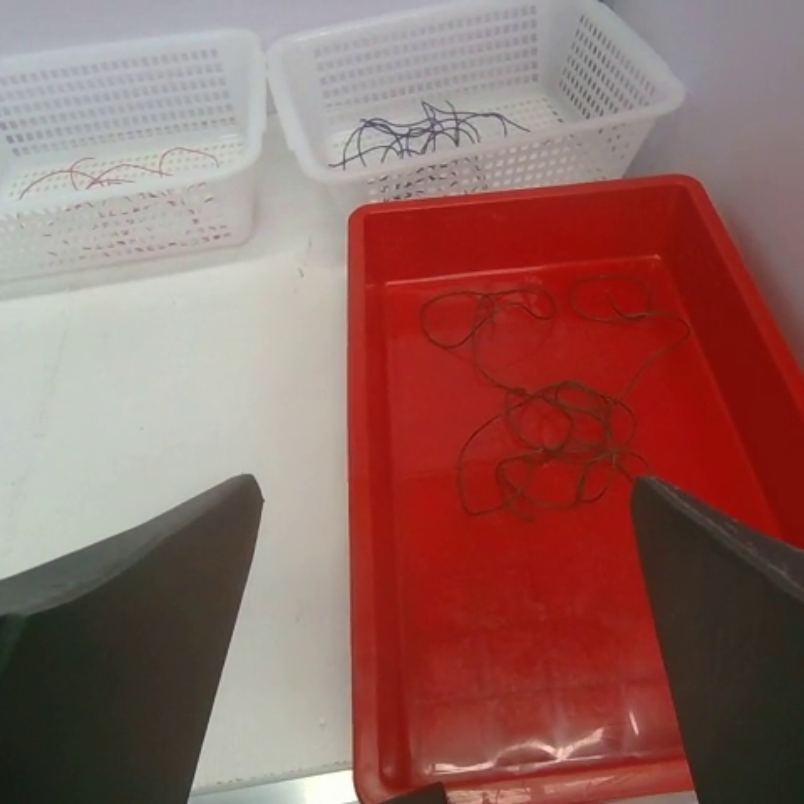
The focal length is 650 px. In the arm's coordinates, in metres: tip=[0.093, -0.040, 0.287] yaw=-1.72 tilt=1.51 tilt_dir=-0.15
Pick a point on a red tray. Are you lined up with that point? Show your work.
Red tray: pixel (511, 674)
Going straight down, the gripper lands at: (473, 715)
Gap right in the image ≈ 0.024 m
Gap up in the image ≈ 0.023 m
Image right, in the arm's axes = (cos(yaw), sin(yaw)) = (cos(-1.72), sin(-1.72)) = (-0.149, -0.989)
Image up, in the arm's axes = (-sin(yaw), cos(yaw)) = (0.989, -0.149)
Move = gap right × image right + gap up × image up = 0.024 × (-0.149, -0.989) + 0.023 × (0.989, -0.149) = (0.019, -0.027) m
Target = tip + move = (0.093, -0.040) + (0.019, -0.027) = (0.112, -0.067) m
Length of the move = √(0.019² + (-0.027)²) = 0.033 m
Lined up (within 0.02 m)? 0.033 ≥ 0.02, so no
